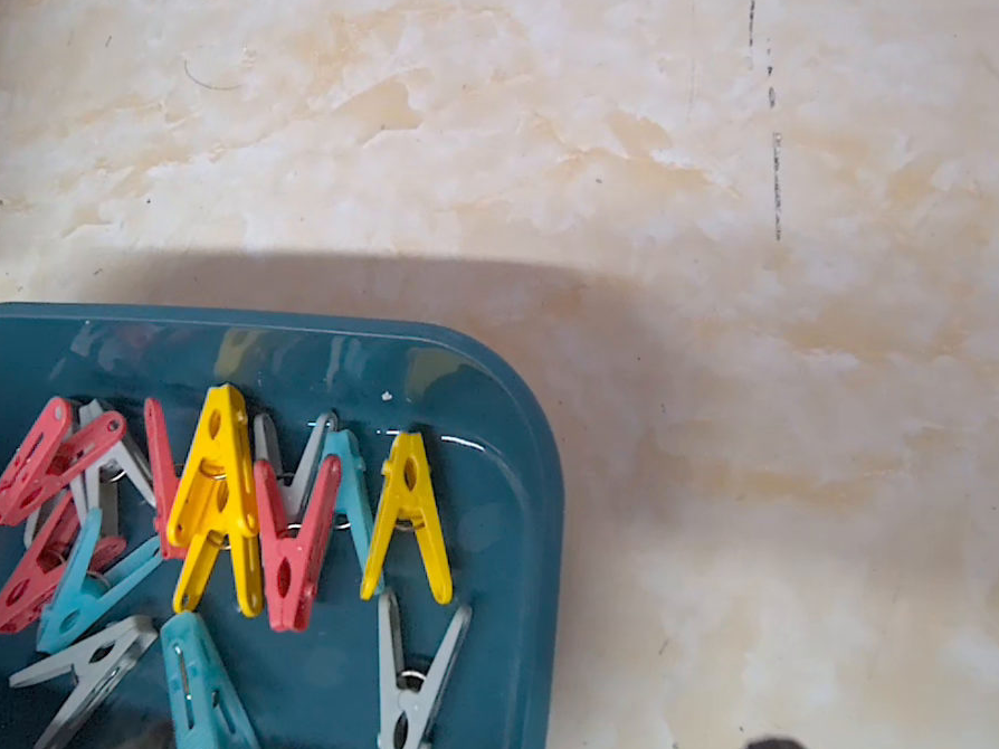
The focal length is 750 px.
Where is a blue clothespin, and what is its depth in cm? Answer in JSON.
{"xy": [215, 736], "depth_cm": 24.8}
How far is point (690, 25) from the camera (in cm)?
31.3
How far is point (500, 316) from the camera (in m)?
0.29
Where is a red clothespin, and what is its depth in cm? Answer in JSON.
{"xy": [36, 577], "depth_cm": 28.7}
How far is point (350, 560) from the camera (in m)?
0.27
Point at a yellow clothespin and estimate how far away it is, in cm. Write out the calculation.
Position in the image: (215, 503)
Opposite edges: (172, 506), (252, 499)
Span in the image = √((252 − 172)² + (506 − 499)²) = 80 px
Real span ≈ 3.0 cm
Distance = focal length × real span / span in the image = 750 × 3.0 / 80 = 28.1 cm
